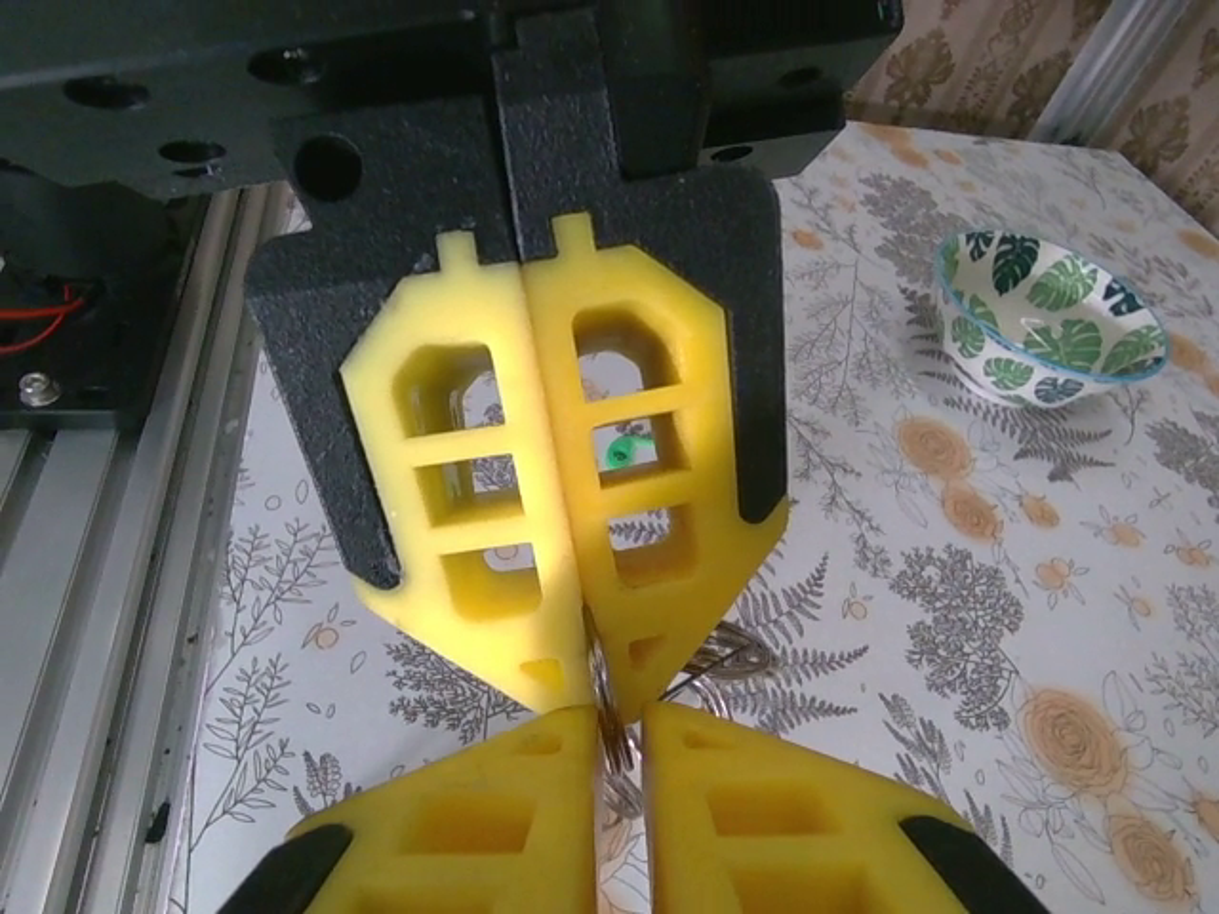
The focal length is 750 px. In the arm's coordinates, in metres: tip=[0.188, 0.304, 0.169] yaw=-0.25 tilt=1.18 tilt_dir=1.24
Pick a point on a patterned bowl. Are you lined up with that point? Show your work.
Patterned bowl: pixel (1054, 322)
Spot straight below the gripper: below the picture
Offset right in the picture ≈ 0.286 m
Offset up in the picture ≈ 0.304 m
Picture right, in the arm's axes = (cos(yaw), sin(yaw)) = (cos(-0.25), sin(-0.25)) = (0.969, -0.247)
Picture up, in the arm's axes = (-sin(yaw), cos(yaw)) = (0.247, 0.969)
Move = offset right × picture right + offset up × picture up = 0.286 × (0.969, -0.247) + 0.304 × (0.247, 0.969) = (0.352, 0.224) m
New position = tip + move = (0.188, 0.304) + (0.352, 0.224) = (0.540, 0.528) m
Distance to move = √(0.352² + 0.224²) = 0.417 m
Lined up (within 0.02 m)? 0.417 ≥ 0.02, so no
